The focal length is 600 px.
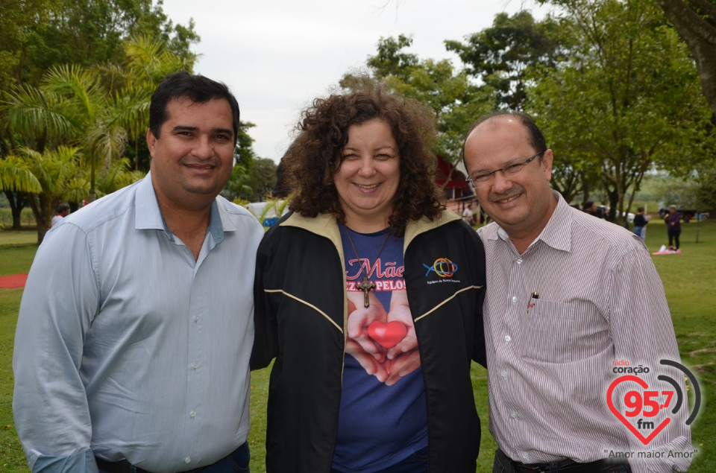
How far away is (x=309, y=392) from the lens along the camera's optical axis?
267 centimetres

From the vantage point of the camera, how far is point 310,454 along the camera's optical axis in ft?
8.70

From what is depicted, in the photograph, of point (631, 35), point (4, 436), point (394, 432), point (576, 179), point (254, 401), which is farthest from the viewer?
point (576, 179)

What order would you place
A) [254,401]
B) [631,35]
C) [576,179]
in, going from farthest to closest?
[576,179], [631,35], [254,401]

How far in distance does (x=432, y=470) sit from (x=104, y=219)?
5.90ft

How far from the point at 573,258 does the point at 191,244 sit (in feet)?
5.69

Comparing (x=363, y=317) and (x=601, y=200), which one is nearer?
(x=363, y=317)

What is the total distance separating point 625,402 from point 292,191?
1.94 metres

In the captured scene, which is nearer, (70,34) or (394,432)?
(394,432)

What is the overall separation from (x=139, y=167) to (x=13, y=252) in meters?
9.88

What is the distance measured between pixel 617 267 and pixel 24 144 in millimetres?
34957

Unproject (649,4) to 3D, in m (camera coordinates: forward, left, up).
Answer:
(10.27, -5.01, 3.98)

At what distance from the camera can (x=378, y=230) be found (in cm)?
304

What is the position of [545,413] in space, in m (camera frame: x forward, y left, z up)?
(2.56, -0.80, -0.76)

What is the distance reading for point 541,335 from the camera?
2584 millimetres

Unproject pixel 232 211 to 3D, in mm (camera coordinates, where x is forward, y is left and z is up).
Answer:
(3096, 651, 131)

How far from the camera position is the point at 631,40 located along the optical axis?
11.9 meters

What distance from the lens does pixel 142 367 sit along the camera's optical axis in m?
2.51

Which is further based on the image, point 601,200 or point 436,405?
point 601,200

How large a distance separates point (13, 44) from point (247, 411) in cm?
2236

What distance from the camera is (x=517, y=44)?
119 feet

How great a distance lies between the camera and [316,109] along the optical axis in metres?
3.20

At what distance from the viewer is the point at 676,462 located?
7.80 feet
